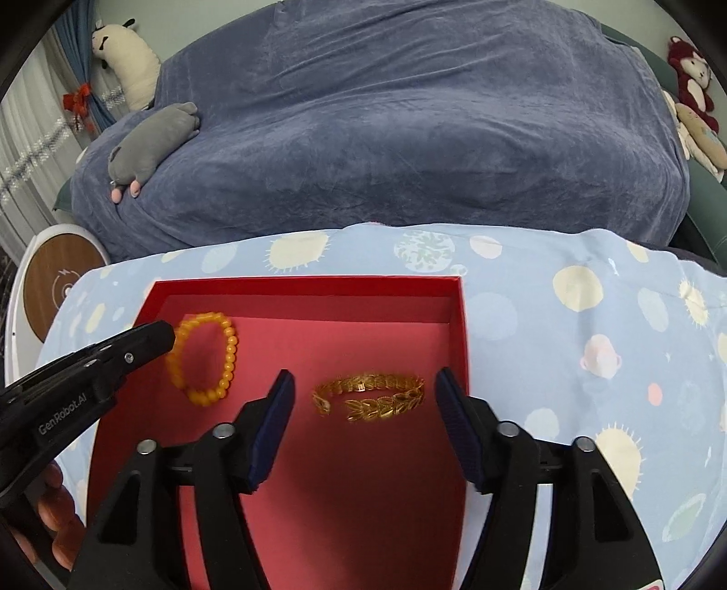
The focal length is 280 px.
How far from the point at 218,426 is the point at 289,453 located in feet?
0.311

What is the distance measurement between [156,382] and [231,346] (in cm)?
8.7

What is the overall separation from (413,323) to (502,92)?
2.806ft

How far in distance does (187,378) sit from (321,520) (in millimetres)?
150

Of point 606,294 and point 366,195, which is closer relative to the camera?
point 606,294

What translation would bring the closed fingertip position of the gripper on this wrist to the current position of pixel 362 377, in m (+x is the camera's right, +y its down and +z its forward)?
(-0.002, 0.009, 0.045)

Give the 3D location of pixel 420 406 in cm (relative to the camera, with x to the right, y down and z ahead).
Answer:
(3.3, 6.0, 15.8)

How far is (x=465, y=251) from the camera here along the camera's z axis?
0.224 meters

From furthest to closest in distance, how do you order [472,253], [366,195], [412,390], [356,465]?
[366,195]
[472,253]
[412,390]
[356,465]

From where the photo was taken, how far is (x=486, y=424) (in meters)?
0.076

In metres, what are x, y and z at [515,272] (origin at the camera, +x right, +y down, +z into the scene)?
(0.122, -0.027, 0.205)

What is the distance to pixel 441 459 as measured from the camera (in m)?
0.138

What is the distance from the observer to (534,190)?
21.54 inches

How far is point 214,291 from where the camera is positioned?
0.192m

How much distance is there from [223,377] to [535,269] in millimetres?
261

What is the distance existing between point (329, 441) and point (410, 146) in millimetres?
589

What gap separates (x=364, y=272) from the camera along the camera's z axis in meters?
0.230

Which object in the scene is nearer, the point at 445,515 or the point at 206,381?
the point at 445,515

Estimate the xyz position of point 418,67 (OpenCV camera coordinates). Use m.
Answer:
(0.165, -0.740, 0.630)

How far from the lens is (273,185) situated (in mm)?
618

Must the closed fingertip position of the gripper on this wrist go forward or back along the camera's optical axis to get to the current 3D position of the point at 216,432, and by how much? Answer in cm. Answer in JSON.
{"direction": "back", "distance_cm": 5.8}

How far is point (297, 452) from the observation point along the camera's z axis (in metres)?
0.152

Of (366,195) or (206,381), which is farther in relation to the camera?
(366,195)

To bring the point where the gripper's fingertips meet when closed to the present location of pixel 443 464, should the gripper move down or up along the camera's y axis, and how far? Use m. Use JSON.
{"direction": "down", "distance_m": 0.052}

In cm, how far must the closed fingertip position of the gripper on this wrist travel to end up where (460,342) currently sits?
5.1

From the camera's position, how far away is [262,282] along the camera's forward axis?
176 mm

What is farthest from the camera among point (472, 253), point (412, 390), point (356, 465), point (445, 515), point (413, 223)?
point (413, 223)
